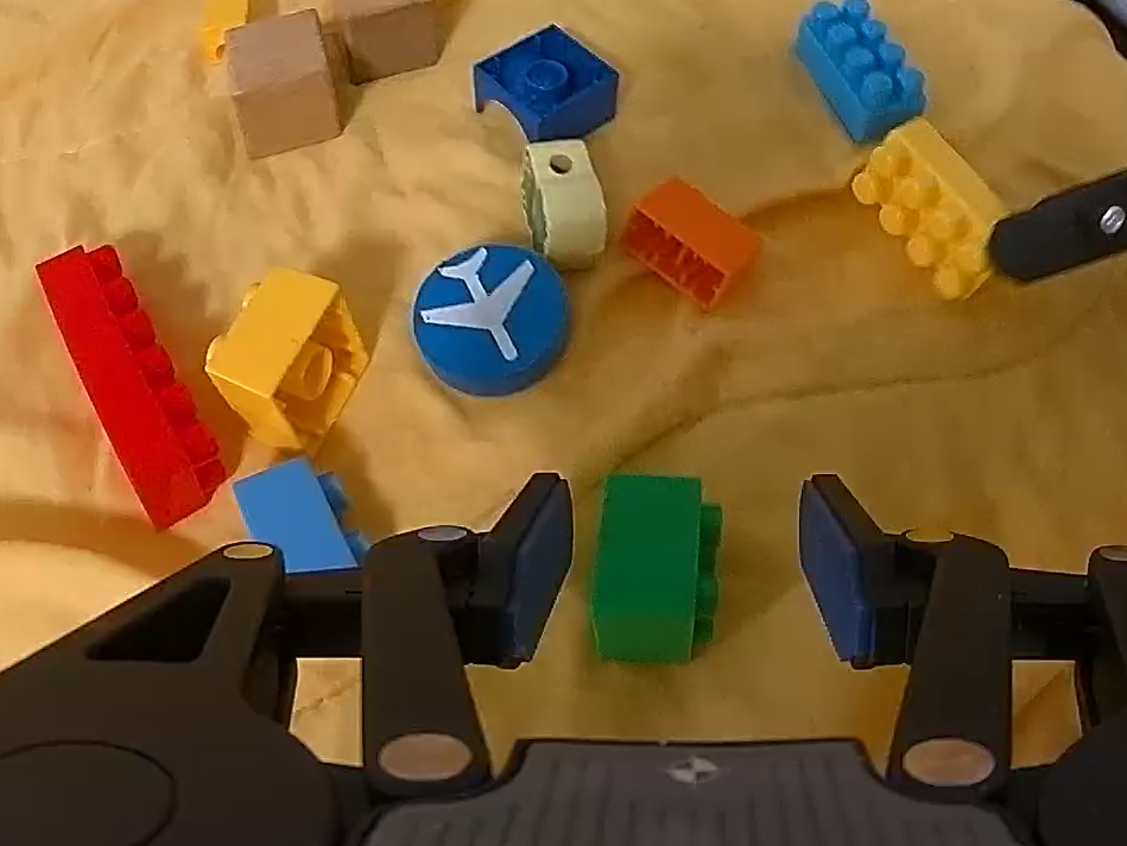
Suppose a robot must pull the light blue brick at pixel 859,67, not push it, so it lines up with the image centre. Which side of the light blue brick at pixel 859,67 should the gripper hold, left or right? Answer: Left
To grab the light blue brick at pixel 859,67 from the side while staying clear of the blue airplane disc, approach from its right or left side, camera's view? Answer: Right
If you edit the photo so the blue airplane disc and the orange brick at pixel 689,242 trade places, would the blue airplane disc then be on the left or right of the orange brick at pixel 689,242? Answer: Right
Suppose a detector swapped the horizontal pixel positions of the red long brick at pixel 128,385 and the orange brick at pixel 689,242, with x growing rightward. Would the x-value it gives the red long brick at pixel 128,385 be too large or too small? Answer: Too large
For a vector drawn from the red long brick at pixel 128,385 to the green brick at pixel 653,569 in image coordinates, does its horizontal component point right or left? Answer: Right
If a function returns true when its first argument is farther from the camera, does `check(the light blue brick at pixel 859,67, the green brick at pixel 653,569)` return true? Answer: Yes
